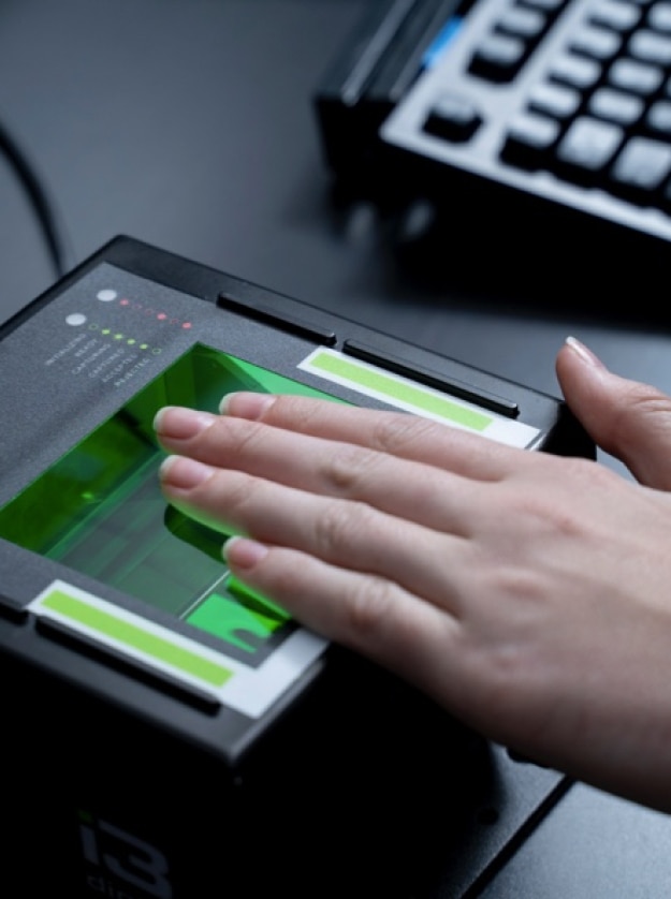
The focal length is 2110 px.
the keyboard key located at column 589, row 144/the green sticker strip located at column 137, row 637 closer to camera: The green sticker strip
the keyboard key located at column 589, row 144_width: 1.5 cm
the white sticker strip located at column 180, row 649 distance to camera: 42.2 cm
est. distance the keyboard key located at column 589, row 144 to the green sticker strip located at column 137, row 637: 22.9 cm
